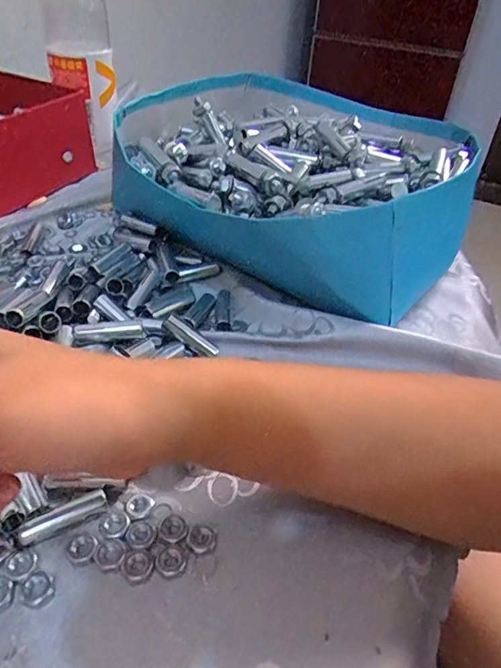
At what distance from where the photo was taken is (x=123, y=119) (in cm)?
38.9

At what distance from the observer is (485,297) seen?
41.5cm

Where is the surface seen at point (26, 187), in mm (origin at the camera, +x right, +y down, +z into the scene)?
(-213, -139, 462)

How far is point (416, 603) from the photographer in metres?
0.217

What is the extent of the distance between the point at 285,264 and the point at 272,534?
19.6 centimetres

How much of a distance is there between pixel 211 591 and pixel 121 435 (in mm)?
99

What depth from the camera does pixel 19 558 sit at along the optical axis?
21.3 centimetres

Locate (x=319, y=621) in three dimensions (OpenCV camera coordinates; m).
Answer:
(0.029, 0.122, 0.207)

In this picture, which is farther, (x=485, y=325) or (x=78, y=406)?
(x=485, y=325)

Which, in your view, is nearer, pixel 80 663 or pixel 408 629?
pixel 80 663

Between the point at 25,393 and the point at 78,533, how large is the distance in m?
0.109

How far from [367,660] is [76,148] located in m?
0.473

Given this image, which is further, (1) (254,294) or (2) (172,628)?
(1) (254,294)

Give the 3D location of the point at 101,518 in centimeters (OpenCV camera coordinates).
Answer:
(-7.0, 8.7, 22.9)

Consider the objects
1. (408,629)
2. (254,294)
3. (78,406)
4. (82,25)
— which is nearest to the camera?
(78,406)

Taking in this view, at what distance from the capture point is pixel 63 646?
19.4cm

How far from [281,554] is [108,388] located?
0.403 feet

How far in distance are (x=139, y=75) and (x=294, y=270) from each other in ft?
3.200

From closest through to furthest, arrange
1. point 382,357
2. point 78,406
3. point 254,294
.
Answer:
1. point 78,406
2. point 382,357
3. point 254,294

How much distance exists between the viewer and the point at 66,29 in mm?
493

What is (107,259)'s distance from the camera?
384mm

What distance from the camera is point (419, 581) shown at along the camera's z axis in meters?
0.224

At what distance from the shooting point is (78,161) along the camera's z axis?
1.594 ft
